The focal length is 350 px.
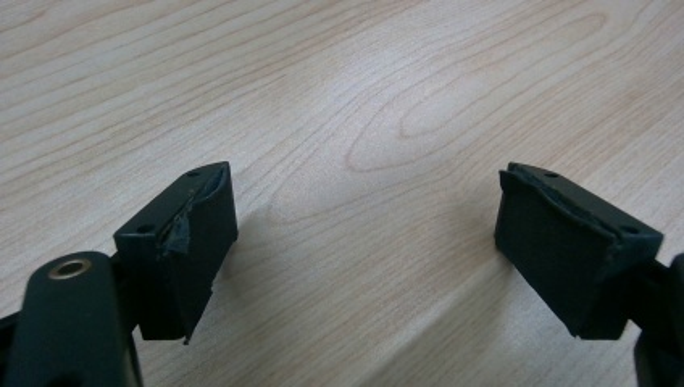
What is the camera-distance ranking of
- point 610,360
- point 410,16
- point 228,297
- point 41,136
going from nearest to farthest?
point 610,360 < point 228,297 < point 41,136 < point 410,16

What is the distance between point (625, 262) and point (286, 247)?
0.079 meters

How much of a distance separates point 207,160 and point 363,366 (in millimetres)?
78

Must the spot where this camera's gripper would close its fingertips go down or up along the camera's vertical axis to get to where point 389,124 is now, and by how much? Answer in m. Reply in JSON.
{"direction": "up", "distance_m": 0.026}

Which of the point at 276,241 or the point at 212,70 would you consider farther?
the point at 212,70

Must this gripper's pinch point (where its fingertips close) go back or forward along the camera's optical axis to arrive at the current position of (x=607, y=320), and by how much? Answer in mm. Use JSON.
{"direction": "back", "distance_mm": 44}

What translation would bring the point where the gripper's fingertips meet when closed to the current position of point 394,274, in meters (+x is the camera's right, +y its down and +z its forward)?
(0.005, 0.021, -0.011)

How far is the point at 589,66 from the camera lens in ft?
0.428

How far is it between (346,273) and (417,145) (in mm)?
48

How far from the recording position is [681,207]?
0.108 meters

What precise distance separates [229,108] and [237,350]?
0.255 feet

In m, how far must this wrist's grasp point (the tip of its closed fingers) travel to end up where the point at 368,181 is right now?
0.006

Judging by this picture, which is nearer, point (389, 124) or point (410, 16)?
point (389, 124)

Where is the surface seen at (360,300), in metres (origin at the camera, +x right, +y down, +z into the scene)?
(0.005, 0.030, 0.098)

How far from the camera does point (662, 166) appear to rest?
4.50 inches

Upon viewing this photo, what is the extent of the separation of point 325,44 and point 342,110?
0.032 meters

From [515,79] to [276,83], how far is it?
8.7 centimetres

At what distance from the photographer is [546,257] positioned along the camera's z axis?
76mm

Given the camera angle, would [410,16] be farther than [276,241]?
Yes

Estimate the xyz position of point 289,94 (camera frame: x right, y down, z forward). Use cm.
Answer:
(-1.9, -3.5, 12.4)

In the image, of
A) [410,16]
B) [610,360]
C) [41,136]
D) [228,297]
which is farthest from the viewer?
[410,16]

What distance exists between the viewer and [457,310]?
9.7 centimetres

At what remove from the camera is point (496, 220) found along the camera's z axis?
0.351ft

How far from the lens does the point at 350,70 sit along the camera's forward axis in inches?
5.07

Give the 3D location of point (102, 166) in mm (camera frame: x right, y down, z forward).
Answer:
(-77, -9, 112)

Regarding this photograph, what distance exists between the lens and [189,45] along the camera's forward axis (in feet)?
0.439

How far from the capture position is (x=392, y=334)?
9.4 centimetres
